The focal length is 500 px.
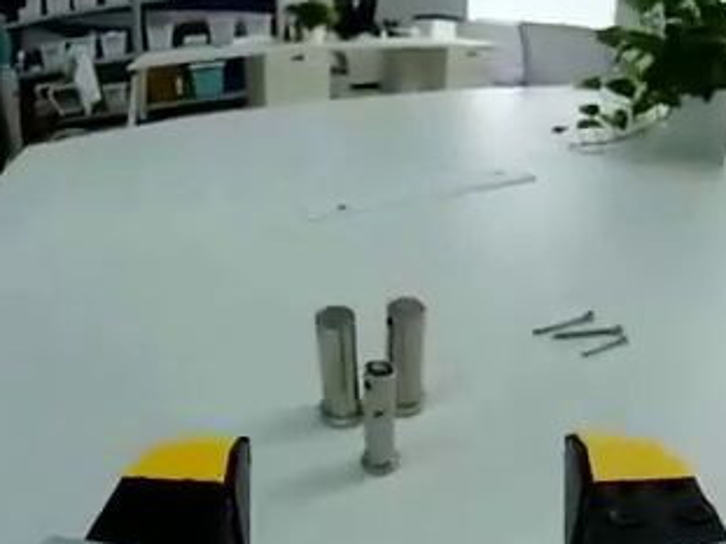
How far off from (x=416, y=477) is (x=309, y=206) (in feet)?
1.15

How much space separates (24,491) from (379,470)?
19.0 cm

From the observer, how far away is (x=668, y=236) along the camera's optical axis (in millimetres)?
441

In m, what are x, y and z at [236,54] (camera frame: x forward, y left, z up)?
(2.837, 0.816, 1.348)

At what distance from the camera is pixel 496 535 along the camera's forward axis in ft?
0.63

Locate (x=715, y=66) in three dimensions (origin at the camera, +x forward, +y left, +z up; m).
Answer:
(0.587, -0.557, 0.315)

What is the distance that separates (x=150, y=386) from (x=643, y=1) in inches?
36.86

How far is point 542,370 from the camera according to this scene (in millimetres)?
288

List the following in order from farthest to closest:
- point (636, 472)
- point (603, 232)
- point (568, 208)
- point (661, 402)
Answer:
1. point (568, 208)
2. point (603, 232)
3. point (661, 402)
4. point (636, 472)

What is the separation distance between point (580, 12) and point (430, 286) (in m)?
3.46

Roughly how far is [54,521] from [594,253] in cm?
45.1

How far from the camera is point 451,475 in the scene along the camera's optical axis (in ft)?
0.74

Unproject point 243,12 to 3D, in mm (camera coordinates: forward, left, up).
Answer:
(4496, 1273, 2631)

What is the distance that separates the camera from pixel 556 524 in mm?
193

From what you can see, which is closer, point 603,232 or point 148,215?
point 603,232

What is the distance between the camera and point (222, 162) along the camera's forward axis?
0.68 metres

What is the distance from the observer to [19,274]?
391 millimetres

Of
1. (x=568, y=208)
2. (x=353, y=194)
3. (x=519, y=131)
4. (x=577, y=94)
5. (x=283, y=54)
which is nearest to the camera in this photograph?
(x=568, y=208)

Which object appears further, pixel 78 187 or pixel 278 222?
pixel 78 187

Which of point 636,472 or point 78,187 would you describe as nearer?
point 636,472

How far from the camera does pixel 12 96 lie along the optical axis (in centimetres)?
305.8

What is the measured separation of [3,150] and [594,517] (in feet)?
13.99

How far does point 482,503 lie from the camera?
20.9cm
